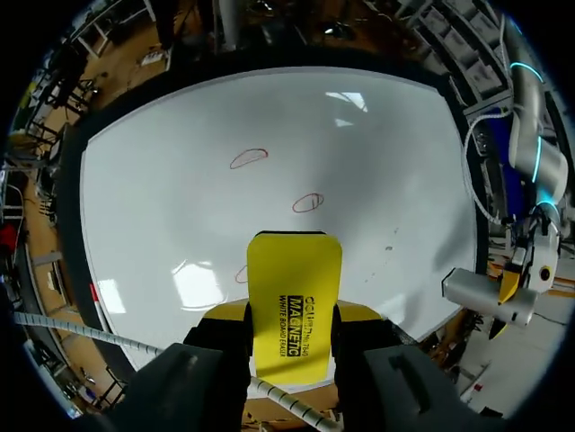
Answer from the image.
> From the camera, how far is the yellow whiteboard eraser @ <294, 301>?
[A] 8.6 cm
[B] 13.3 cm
[A] 8.6 cm
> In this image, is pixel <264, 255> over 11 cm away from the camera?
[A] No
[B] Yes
[A] No
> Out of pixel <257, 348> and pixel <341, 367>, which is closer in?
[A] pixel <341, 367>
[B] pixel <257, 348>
[A] pixel <341, 367>
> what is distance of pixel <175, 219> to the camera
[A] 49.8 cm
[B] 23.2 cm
[B] 23.2 cm
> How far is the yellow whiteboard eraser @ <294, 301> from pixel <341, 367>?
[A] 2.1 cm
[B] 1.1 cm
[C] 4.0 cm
[C] 4.0 cm
